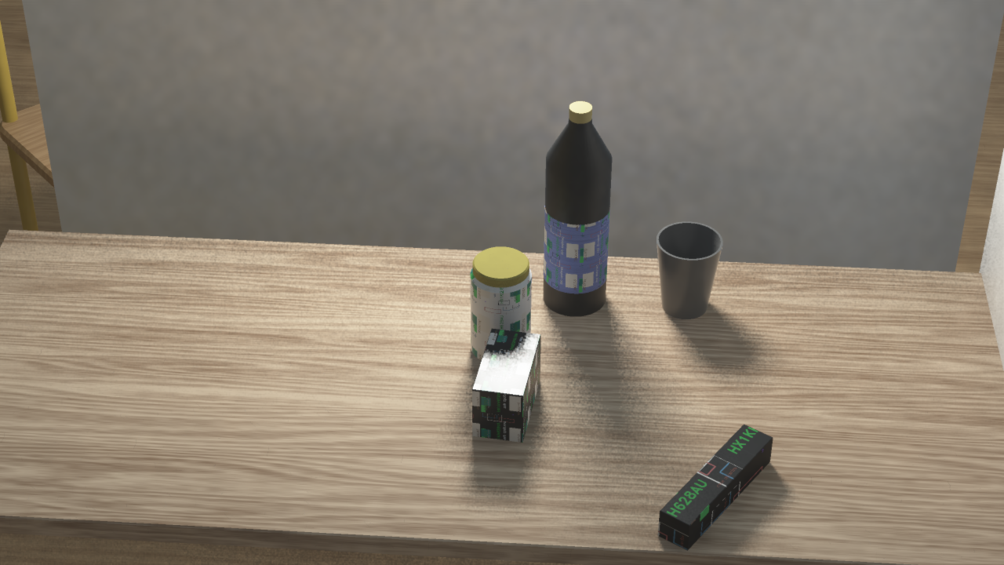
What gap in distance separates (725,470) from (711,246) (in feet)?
1.331

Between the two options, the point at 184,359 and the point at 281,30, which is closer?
the point at 184,359

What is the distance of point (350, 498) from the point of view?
88.19 inches

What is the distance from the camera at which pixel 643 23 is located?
269.0 cm

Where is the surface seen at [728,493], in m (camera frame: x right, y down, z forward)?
(0.274, 0.256, 2.212)

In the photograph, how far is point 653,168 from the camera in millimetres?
2840

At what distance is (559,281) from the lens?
250.2 centimetres

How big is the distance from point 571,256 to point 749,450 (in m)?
0.388

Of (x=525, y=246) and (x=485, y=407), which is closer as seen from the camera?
(x=485, y=407)

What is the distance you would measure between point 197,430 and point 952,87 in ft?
4.007

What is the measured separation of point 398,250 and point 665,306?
40.3 centimetres

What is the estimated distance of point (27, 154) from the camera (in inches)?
128.36

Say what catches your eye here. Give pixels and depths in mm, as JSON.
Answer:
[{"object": "jar", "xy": [499, 294], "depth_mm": 2366}, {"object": "bottle", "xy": [576, 217], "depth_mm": 2431}]

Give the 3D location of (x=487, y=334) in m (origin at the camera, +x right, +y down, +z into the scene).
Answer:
(-0.019, 0.069, 2.411)

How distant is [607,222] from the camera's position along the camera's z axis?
8.097ft

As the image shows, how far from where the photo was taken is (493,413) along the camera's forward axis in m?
2.302

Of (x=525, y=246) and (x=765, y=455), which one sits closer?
(x=765, y=455)

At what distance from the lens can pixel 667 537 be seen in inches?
85.79
